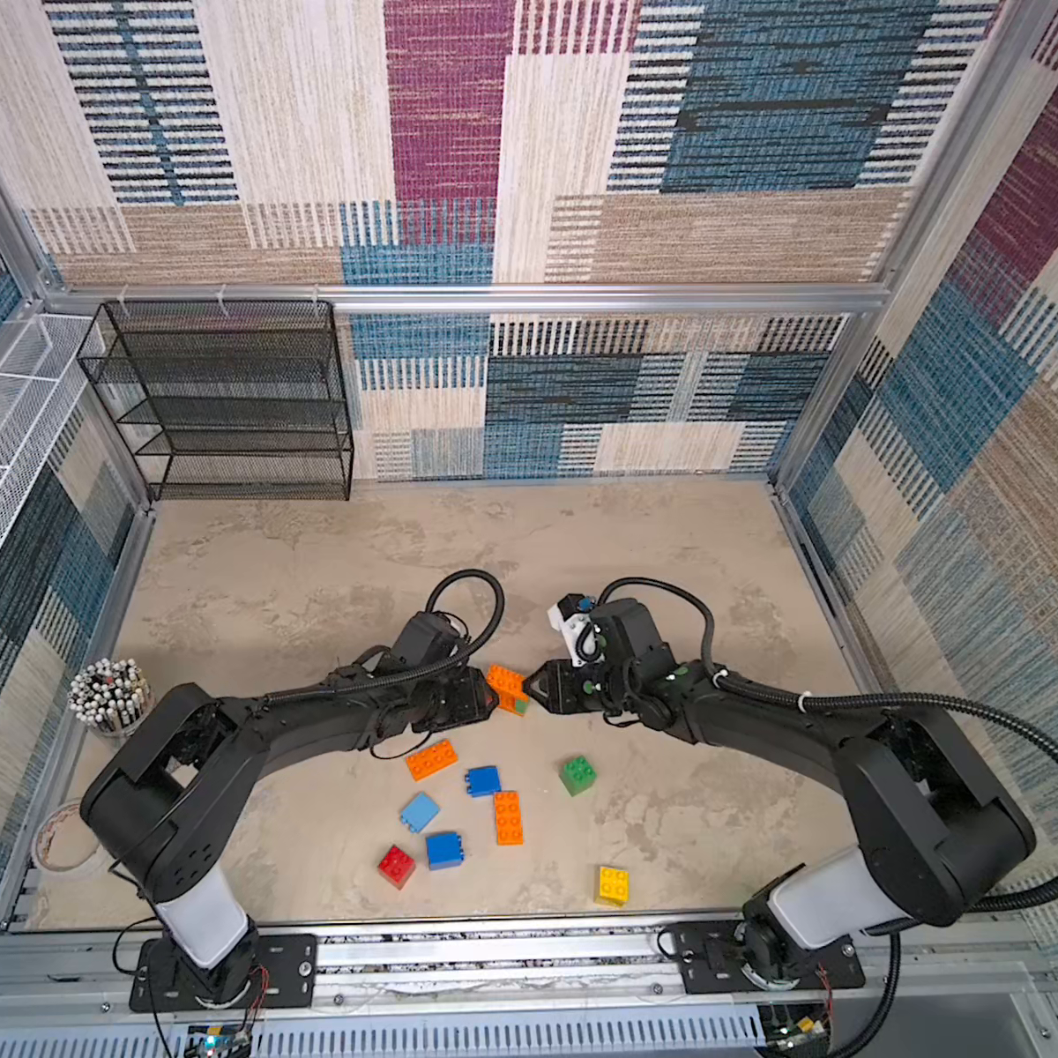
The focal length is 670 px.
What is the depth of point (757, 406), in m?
1.157
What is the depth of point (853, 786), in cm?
47.0
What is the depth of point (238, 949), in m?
0.650
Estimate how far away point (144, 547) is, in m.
1.165
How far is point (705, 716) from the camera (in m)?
0.633
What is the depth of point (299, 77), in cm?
75.8
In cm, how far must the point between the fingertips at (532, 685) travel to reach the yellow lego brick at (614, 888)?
26.0
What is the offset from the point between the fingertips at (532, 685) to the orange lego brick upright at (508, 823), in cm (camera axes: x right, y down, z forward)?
-4.0, 16.3, -6.2
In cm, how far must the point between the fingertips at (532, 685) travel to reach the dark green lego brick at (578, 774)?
12.7
